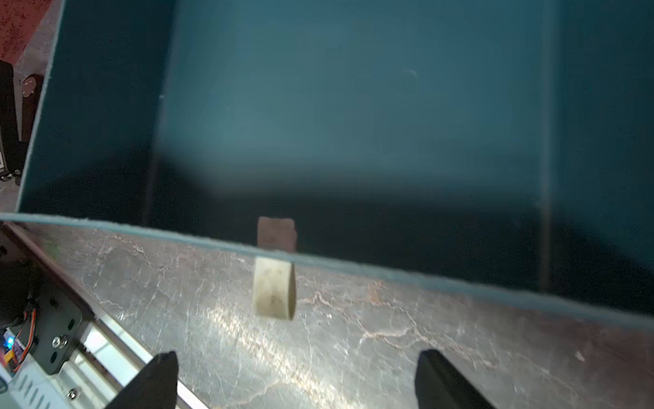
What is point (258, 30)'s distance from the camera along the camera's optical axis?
16.5 centimetres

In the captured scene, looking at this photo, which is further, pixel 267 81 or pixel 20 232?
pixel 20 232

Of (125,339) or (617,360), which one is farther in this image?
(125,339)

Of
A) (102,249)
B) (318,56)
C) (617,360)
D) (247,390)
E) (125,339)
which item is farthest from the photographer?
(102,249)

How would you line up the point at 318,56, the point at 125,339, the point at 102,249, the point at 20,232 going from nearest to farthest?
the point at 318,56 < the point at 125,339 < the point at 102,249 < the point at 20,232

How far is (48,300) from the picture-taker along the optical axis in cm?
32.3

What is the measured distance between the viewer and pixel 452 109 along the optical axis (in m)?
0.161

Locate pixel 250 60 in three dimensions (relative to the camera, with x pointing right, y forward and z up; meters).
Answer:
(-0.043, 0.168, 0.074)

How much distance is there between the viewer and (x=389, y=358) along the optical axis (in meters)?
0.262

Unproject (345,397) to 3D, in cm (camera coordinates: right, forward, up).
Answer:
(1.3, 26.3, -14.3)

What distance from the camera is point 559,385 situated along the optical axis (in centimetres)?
24.0

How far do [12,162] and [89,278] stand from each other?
177mm

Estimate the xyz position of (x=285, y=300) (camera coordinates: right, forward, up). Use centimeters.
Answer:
(-1.5, 10.7, -3.0)

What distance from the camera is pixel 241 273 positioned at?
0.297 metres

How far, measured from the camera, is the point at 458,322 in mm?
257

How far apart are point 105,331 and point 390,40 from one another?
368 millimetres

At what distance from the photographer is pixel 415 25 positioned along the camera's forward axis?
15.1 cm

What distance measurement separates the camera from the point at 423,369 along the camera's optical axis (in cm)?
9.6

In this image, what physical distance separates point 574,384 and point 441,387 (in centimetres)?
21.7

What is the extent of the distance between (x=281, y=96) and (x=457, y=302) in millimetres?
196

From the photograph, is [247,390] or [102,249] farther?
[102,249]

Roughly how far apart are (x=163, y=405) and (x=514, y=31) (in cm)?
18.5

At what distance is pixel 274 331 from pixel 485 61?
9.54 inches
